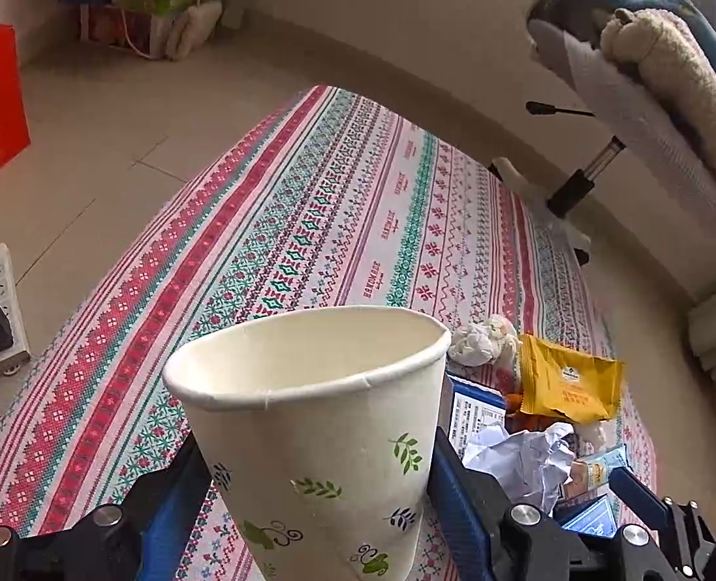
Looking through the camera, the surface at (222,260) is about 300 millimetres away.
The actual distance between the surface at (388,482) and the paper cup seen at (318,439) is close to 22 millimetres.
In this image, the depth of the striped tablecloth seen at (258,268) is roughly 311 millimetres.
Between the striped tablecloth seen at (258,268) and the surface at (258,445), the distance is 249 millimetres.
The paper cup seen at (318,439) appears at a camera distance of 74 millimetres.
Along the camera's viewing axis, the surface at (64,454) is 179 millimetres out.
